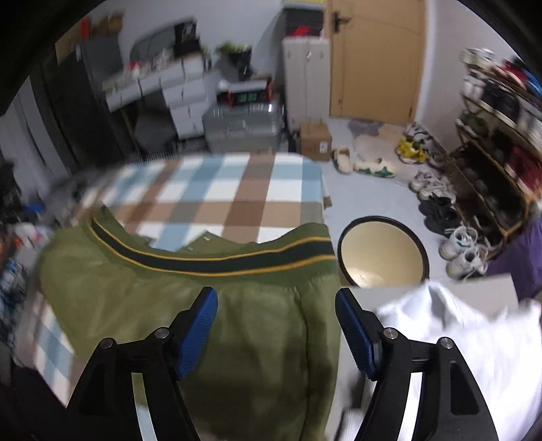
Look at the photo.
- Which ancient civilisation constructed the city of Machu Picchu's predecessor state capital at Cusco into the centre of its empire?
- The Inca civilisation made Cusco the centre of its empire.
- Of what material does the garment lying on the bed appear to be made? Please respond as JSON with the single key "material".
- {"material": "fabric"}
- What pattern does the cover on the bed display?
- A checked pattern
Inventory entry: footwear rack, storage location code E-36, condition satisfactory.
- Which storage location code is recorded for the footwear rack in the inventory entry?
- The recorded storage location code is E-36.
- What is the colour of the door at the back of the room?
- Light brown
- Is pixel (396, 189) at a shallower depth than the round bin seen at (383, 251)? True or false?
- false
